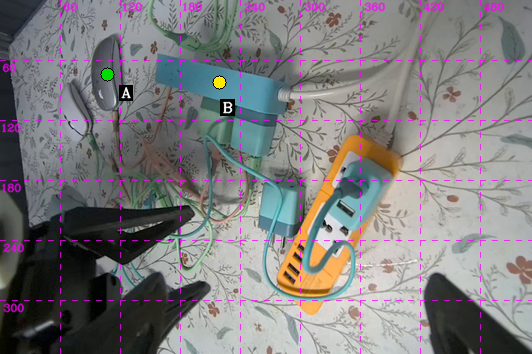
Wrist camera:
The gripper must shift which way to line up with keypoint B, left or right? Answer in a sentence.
I'd say left.
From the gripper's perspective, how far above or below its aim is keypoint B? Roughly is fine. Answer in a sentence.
Move 21 mm up.
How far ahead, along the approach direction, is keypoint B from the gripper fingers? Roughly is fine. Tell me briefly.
193 mm in the pointing direction.
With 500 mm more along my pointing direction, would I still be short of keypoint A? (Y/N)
N
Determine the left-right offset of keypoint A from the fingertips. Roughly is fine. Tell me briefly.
Maybe 297 mm left.
